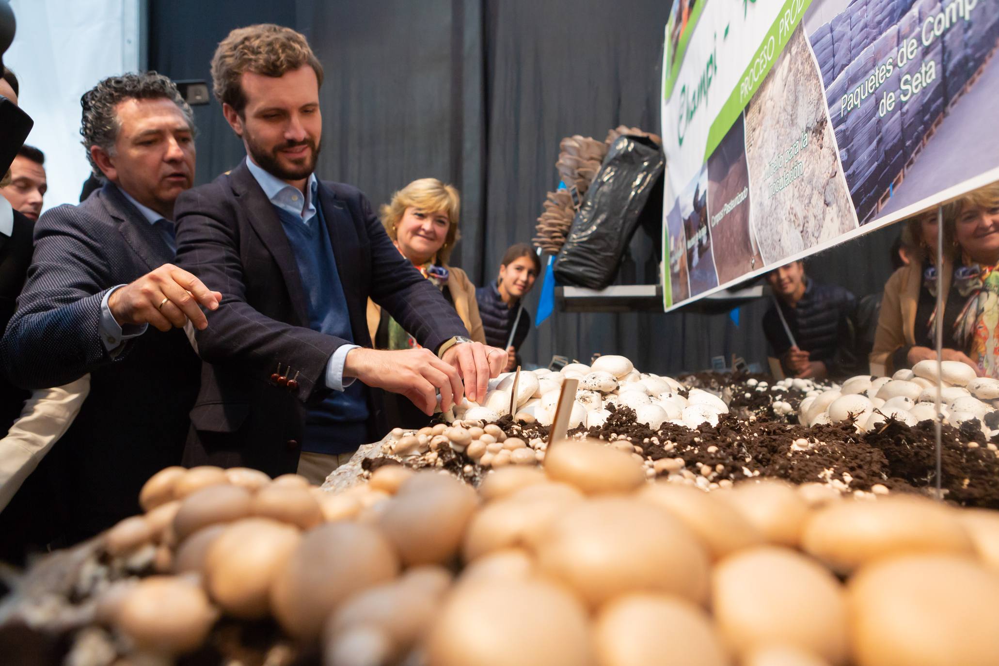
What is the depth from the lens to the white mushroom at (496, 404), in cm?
101.7
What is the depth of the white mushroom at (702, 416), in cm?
98.9
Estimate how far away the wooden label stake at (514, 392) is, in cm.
97.9
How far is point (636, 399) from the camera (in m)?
1.03
